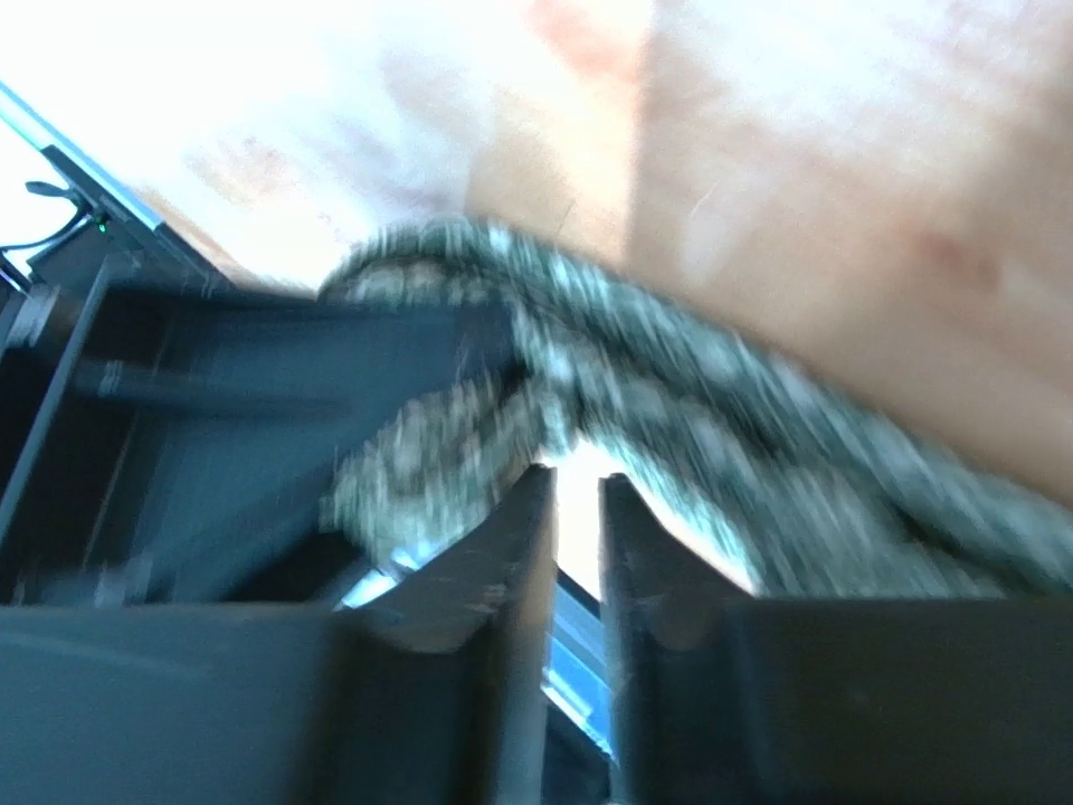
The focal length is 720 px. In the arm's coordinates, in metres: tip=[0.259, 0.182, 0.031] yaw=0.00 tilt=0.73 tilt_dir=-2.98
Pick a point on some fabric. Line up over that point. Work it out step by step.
Fabric: at (850, 512)
Going straight down, the gripper lands at: (632, 421)
Error right in the picture ≈ 0.046 m
Error up in the picture ≈ 0.037 m (measured in the arm's xy plane; from this camera angle, the point appears below the landing spot)
Picture right, in the arm's axes = (cos(yaw), sin(yaw)) = (cos(0.00), sin(0.00)) = (1.000, 0.000)
Picture up, in the arm's axes = (-sin(yaw), cos(yaw)) = (0.000, 1.000)
Move = error right × picture right + error up × picture up = 0.046 × (1.000, 0.000) + 0.037 × (0.000, 1.000) = (0.046, 0.037) m
New position = tip + move = (0.259, 0.182) + (0.046, 0.037) = (0.305, 0.219) m
Length of the move = √(0.046² + 0.037²) = 0.059 m
Already lined up (within 0.02 m)? 0.059 ≥ 0.02, so no
